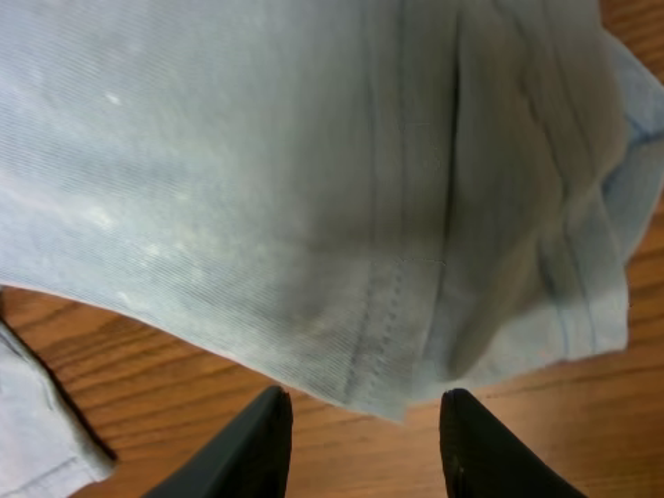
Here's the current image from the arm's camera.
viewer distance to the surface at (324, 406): 172 mm
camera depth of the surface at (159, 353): 177 mm
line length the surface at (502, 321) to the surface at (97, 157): 128 mm
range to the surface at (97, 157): 136 mm
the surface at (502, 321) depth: 128 mm
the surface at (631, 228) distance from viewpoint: 119 mm
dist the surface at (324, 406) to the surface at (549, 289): 94 mm
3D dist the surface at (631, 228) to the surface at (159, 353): 167 mm
